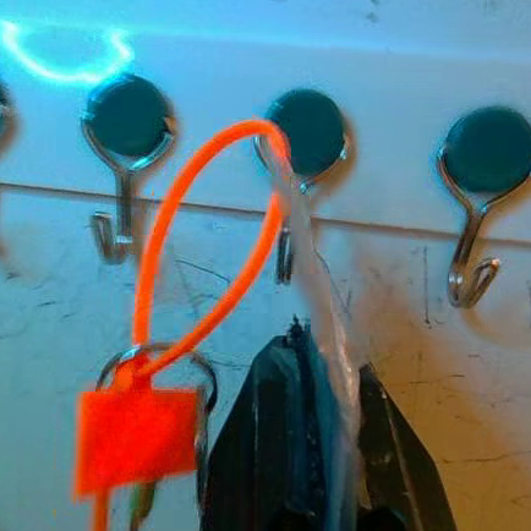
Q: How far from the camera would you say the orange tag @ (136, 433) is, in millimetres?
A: It's 95 millimetres away.
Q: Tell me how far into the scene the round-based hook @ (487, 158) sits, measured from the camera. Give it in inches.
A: 4.7 inches, roughly.
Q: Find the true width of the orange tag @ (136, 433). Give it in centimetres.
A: Approximately 2.2 centimetres.
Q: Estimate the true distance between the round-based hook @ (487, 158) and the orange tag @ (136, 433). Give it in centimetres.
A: I'd say 10.2 centimetres.
